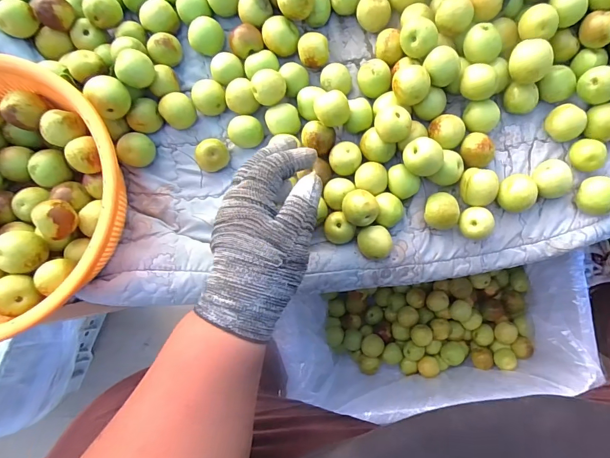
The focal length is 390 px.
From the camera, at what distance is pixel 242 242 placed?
278 millimetres

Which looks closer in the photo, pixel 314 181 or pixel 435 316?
pixel 314 181

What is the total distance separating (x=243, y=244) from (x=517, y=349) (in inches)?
21.77

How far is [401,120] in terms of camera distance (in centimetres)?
35.8

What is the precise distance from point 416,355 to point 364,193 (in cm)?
39.2

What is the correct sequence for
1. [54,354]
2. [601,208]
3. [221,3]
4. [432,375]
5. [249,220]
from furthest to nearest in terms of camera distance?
[54,354] → [432,375] → [221,3] → [601,208] → [249,220]

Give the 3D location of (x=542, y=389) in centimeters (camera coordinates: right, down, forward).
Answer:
(32.9, 22.1, 50.0)

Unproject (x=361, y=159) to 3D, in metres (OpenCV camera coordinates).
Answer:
(0.060, -0.072, 0.397)

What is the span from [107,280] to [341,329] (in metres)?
0.395

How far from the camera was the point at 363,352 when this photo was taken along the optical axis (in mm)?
660

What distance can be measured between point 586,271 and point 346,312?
38.9cm

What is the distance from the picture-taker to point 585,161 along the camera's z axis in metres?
0.359

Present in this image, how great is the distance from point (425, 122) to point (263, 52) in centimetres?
19.0

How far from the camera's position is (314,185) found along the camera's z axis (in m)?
0.305

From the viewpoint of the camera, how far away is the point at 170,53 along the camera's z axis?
0.437m

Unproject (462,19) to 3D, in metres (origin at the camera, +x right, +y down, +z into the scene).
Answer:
(0.157, -0.207, 0.366)

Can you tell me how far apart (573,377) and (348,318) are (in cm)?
36.1

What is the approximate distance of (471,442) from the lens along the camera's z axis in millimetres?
180

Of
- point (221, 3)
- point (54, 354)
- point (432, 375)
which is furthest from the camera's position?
point (54, 354)

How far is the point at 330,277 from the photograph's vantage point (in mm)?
401

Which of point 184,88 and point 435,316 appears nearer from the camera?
point 184,88

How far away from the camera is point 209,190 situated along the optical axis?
445mm

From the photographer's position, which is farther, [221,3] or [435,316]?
[435,316]
